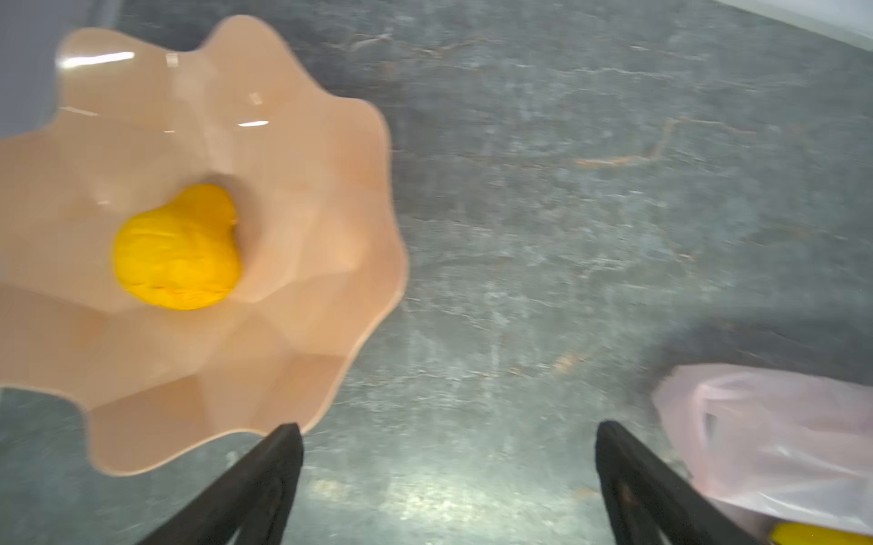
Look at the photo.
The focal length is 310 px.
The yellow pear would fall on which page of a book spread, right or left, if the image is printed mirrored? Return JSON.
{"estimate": "right"}
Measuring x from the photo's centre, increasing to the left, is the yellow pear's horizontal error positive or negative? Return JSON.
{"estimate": "positive"}
